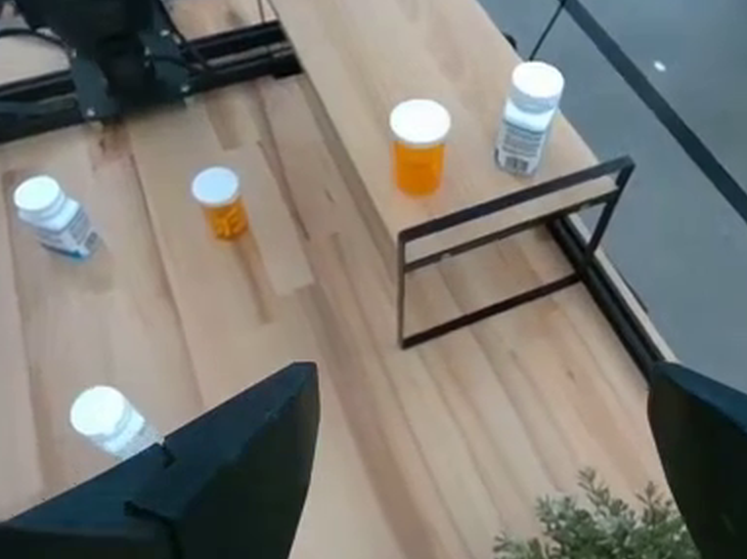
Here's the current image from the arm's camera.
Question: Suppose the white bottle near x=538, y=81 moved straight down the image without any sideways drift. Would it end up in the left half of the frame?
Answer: no

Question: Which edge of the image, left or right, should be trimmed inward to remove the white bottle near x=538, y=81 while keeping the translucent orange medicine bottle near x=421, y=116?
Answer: right

